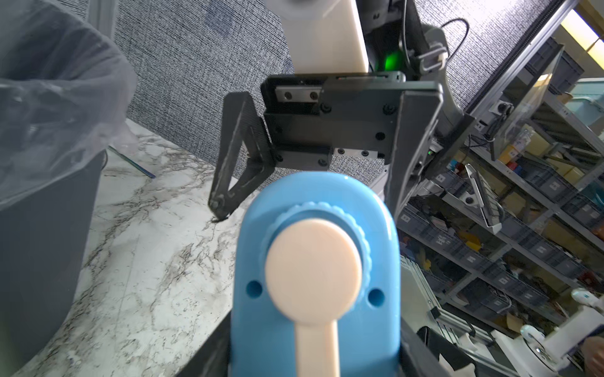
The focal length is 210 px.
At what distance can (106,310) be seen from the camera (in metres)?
0.268

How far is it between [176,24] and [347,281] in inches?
29.76

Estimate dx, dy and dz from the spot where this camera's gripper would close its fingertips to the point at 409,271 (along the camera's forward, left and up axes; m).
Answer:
(0.724, -0.391, -0.236)

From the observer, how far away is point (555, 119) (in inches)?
60.12

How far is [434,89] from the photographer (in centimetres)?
11.3

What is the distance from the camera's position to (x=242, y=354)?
0.073 meters

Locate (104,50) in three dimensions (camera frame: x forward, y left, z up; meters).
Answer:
(0.175, 0.170, 0.111)

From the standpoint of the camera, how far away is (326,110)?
0.471 ft

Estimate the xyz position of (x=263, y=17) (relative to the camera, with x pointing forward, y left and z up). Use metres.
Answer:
(0.548, 0.118, 0.427)

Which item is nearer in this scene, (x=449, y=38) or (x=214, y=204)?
(x=214, y=204)

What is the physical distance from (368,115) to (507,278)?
8.533ft

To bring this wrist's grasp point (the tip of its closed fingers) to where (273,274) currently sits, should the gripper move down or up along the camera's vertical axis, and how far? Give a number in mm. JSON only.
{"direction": "up", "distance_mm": 27}

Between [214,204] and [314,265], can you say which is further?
[214,204]

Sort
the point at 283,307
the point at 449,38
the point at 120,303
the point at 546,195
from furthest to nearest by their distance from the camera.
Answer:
1. the point at 546,195
2. the point at 449,38
3. the point at 120,303
4. the point at 283,307

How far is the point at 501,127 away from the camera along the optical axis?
0.484m

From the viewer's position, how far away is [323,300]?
0.205 feet

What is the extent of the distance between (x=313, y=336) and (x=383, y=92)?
12.0cm

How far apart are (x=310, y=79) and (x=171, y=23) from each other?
65.0 centimetres

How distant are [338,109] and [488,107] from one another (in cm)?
68.8

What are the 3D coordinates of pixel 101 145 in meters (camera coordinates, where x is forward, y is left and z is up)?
(0.150, 0.148, 0.031)

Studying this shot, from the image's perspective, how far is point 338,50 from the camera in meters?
0.129

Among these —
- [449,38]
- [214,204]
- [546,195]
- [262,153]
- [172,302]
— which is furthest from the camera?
[546,195]

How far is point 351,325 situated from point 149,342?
1.058 feet

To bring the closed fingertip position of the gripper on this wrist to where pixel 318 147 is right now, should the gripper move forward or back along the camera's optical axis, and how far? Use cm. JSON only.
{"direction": "forward", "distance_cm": 6.8}

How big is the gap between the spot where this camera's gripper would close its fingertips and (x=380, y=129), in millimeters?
109

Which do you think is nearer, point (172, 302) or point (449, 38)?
point (172, 302)

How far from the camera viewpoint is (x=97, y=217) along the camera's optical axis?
1.132 feet
